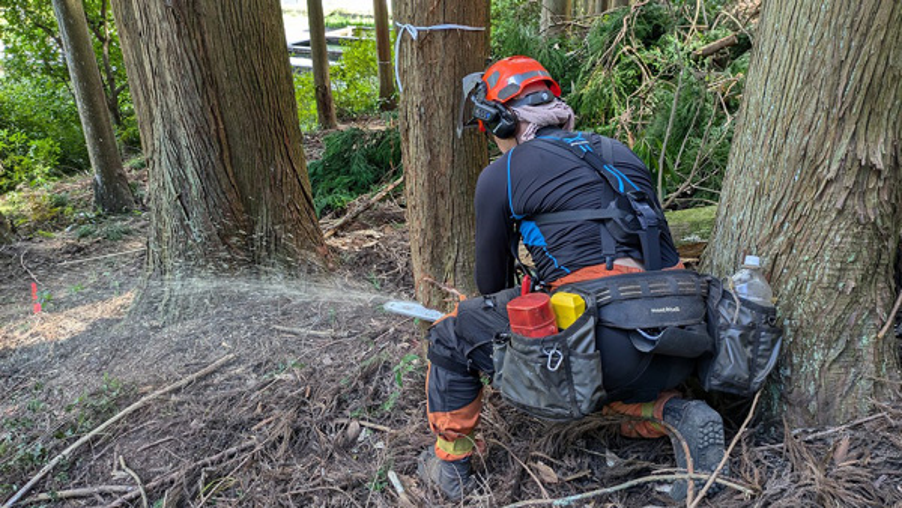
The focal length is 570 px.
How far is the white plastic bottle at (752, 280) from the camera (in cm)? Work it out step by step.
Endpoints: (746, 255), (766, 306)
Real span ~ 21.6 cm
Span in the image = sqrt((766 - 746)**2 + (306 - 255)**2) = 55 px
Depth = focal length * real span / span in the image = 570 * 21.6 / 55 = 223.9 cm
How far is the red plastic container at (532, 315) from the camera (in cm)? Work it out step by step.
Endpoints: (507, 315), (555, 315)
Real span ~ 17.0 cm
Span in the image = 555 - 507 = 48 px
Depth = focal length * real span / span in the image = 570 * 17.0 / 48 = 201.9 cm
